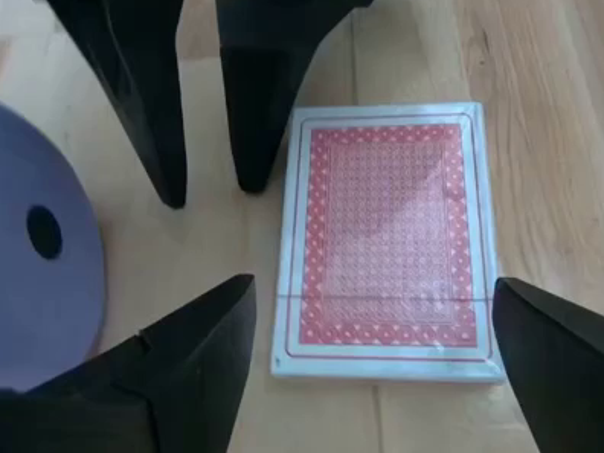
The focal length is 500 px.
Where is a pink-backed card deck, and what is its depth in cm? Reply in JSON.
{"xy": [388, 224], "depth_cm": 16.8}
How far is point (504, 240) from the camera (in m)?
0.168
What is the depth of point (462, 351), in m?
0.150
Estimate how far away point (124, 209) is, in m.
0.190
